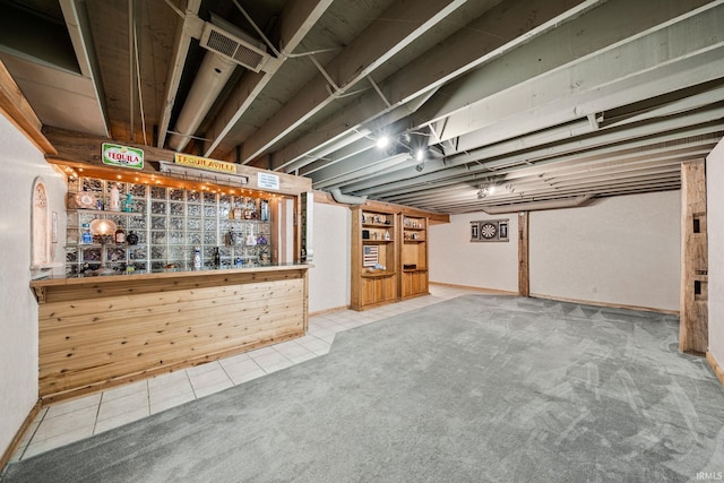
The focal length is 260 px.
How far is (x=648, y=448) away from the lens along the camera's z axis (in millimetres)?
1743

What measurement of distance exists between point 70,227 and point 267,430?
3.35 meters

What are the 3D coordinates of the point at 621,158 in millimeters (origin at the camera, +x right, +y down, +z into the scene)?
(3416, -1086, 3377)

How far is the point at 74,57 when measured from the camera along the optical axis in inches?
66.3

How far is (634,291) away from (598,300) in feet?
2.14

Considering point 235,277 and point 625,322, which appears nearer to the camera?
point 235,277

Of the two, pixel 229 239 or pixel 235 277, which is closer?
pixel 235 277

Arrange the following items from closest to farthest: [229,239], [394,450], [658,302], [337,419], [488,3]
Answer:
[488,3]
[394,450]
[337,419]
[229,239]
[658,302]

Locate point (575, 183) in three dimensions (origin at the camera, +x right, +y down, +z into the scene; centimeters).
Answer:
(398, -108, 479)

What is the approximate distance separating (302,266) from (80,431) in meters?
2.51

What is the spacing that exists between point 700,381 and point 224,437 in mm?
4463

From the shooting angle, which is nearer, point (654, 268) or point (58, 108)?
point (58, 108)

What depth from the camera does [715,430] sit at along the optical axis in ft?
6.25

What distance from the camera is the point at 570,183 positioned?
15.8 feet

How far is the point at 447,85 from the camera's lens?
7.19ft

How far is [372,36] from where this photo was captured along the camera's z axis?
5.17 ft

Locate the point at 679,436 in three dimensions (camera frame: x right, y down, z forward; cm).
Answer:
(229, 141, 186)

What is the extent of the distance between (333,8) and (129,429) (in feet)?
10.5

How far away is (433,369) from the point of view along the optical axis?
2.88 meters

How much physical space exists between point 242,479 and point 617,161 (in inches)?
206

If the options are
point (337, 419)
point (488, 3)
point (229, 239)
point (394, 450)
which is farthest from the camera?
point (229, 239)

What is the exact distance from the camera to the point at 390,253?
6.53 meters

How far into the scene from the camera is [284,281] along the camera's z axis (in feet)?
12.4
